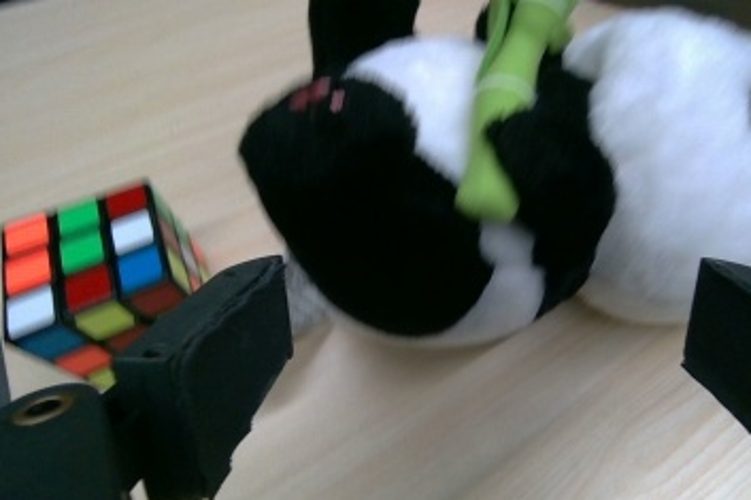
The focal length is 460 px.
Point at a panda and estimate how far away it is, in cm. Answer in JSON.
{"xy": [426, 275], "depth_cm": 14.3}
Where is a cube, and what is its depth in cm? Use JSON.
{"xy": [103, 260], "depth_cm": 17.6}
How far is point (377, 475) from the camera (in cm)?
18.7
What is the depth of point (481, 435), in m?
0.197
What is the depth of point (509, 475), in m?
0.188
